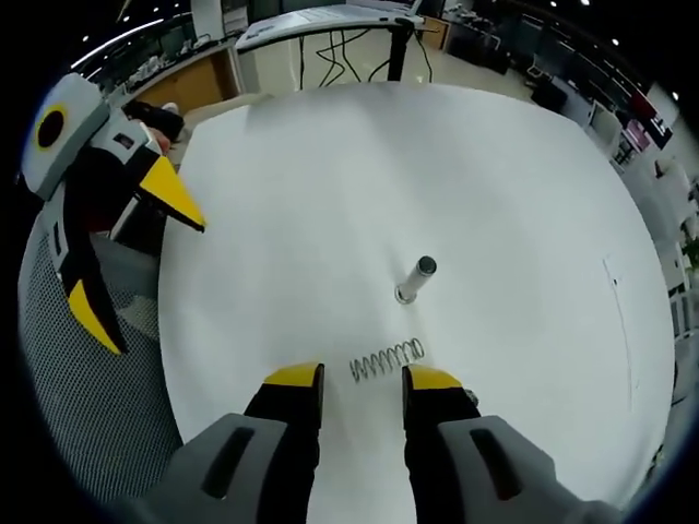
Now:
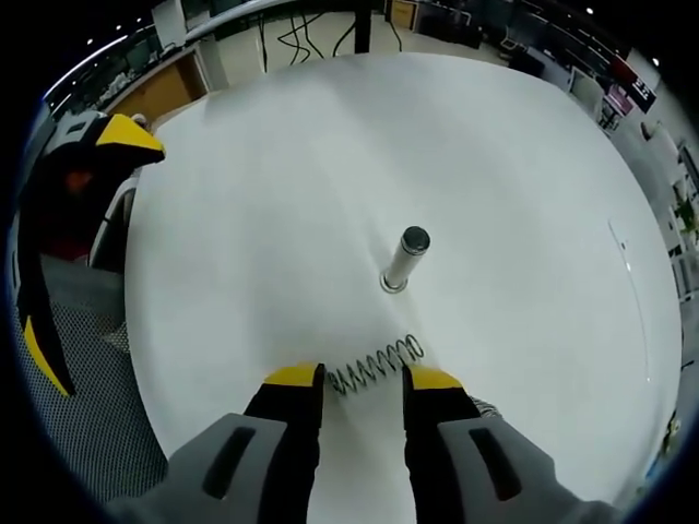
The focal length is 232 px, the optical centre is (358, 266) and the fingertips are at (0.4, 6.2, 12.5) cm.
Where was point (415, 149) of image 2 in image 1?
[433, 181]
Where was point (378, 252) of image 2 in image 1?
[394, 270]
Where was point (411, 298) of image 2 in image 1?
[418, 310]
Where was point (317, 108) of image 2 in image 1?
[350, 135]
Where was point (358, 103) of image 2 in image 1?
[387, 130]
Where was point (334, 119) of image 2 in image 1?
[365, 147]
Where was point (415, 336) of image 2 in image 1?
[419, 340]
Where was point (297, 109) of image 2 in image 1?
[331, 133]
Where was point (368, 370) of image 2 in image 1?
[375, 364]
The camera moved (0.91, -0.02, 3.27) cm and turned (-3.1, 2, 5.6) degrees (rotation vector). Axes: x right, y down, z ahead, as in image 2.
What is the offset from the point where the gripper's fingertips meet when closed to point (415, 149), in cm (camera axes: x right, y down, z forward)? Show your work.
Same point in image 1: (433, 181)
Lens distortion: too large to triangulate
Depth by eye ≈ 18.5 cm
Right of the camera ≈ 5.2 cm
Down from the camera ≈ -10.6 cm
From the fingertips = (right, down, depth) - fingertips = (5.2, -10.6, 18.5) - (0.4, 6.2, 12.5) = (4.8, -16.8, 6.0) cm
Between the fingers? no
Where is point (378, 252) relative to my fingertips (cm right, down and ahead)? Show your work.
Same point in image 1: (394, 270)
Lens distortion: small
With the camera's turn undone = (394, 270) rotated by (3.1, -2, -5.6) degrees = (385, 254)
Parallax in x = 385 - 378 = 7 px, too small to triangulate
Depth by eye ≈ 15.0 cm
Right of the camera = (x - centre x) * depth / focal length = (378 - 358) * 15.0 / 232 = 1.3 cm
Down from the camera = (y - centre y) * depth / focal length = (252 - 266) * 15.0 / 232 = -0.9 cm
From the fingertips = (right, down, depth) - fingertips = (1.3, -0.9, 15.0) - (0.4, 6.2, 12.5) = (0.9, -7.1, 2.5) cm
Between the fingers? no
